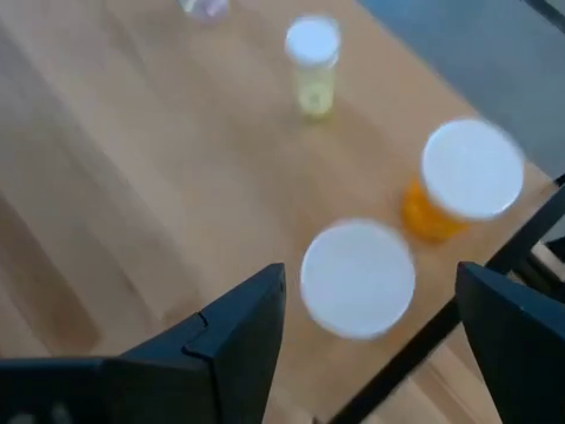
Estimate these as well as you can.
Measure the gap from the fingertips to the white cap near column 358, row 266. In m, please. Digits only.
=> 0.040
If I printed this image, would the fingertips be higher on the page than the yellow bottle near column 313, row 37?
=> no
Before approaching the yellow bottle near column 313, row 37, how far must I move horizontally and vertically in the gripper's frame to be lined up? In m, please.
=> left 0.024 / up 0.071
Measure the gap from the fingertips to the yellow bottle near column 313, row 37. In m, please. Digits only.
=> 0.129
